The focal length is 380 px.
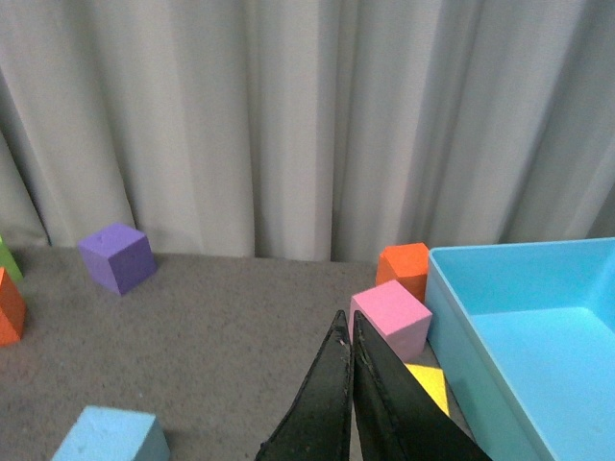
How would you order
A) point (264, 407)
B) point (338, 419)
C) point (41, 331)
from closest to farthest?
point (338, 419)
point (264, 407)
point (41, 331)

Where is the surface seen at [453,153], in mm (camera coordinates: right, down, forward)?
(202, -114, 531)

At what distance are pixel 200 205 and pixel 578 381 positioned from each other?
475mm

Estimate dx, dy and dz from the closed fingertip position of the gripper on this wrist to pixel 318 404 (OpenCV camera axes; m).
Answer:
(-0.006, 0.008, -0.033)

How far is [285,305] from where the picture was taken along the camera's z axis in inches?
18.55

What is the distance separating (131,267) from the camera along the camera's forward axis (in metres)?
0.481

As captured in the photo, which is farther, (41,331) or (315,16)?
(41,331)

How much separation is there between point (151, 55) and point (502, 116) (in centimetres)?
41.1

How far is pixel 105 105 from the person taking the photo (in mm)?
458

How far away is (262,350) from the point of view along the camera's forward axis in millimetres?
413

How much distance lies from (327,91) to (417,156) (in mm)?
139

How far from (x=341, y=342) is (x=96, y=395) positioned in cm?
37.3

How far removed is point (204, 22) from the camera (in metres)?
0.391

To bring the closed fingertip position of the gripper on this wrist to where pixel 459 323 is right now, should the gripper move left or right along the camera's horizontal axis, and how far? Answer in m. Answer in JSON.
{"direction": "right", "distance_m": 0.125}

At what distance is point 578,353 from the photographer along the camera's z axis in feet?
1.344

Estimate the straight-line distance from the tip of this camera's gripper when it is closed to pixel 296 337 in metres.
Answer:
0.340

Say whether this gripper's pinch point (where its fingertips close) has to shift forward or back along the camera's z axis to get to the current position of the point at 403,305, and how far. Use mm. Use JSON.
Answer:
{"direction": "forward", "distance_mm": 277}

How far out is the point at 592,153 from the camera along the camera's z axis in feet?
1.574

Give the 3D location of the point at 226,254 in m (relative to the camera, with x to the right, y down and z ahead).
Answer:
(-0.119, 0.029, 0.558)

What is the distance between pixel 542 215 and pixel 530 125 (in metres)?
0.177

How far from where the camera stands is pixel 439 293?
37.4 cm

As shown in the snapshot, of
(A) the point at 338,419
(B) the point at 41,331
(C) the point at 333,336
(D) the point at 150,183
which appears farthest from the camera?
(D) the point at 150,183

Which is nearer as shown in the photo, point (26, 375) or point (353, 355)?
point (353, 355)

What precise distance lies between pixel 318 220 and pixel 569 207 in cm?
34.8

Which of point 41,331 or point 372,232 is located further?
point 372,232

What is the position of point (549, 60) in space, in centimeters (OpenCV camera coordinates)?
(25.5, -18.6, 40.1)

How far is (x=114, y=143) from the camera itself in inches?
19.30
